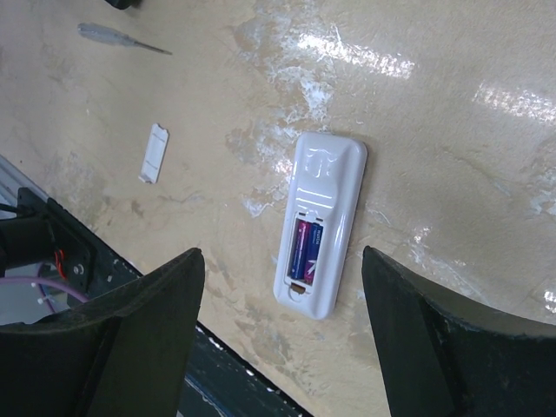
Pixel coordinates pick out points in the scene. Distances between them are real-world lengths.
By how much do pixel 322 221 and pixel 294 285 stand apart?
55mm

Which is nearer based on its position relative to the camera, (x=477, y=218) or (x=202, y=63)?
(x=477, y=218)

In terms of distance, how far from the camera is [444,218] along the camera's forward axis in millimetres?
208

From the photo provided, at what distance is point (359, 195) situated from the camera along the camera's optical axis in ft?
0.770

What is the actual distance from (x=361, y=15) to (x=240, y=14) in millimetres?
101

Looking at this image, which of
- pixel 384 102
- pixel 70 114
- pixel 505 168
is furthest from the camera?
pixel 70 114

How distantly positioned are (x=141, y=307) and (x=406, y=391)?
7.4 cm

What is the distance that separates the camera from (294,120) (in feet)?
0.830

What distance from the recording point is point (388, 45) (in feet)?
0.690

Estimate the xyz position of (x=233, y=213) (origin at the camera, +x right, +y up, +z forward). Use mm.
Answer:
(-45, 0, 298)

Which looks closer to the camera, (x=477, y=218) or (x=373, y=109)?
(x=477, y=218)

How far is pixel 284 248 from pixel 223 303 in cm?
10.7

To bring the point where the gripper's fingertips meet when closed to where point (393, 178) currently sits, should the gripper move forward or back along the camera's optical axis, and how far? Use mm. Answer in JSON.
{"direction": "forward", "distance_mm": 71}

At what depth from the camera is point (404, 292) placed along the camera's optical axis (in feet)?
0.311

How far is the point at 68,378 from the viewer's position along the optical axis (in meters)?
0.057

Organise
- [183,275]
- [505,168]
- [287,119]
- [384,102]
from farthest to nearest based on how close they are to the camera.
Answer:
[287,119] > [384,102] > [505,168] > [183,275]

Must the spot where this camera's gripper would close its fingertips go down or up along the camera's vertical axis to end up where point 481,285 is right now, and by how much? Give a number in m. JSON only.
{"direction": "down", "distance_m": 0.025}

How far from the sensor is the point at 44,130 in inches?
18.12

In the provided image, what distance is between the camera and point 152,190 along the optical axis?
0.353 m

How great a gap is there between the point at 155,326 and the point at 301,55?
213 mm

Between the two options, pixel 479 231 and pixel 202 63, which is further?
pixel 202 63

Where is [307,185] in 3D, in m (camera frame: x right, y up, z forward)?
(0.015, 0.019, 0.232)

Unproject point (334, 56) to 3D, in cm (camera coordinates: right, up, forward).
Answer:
(3.4, 10.6, 23.0)

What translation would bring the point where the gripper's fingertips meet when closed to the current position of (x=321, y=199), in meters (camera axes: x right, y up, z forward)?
(0.026, 0.027, 0.078)

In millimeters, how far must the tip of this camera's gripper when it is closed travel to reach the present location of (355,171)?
93

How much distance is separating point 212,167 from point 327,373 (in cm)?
19.8

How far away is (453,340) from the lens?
67 mm
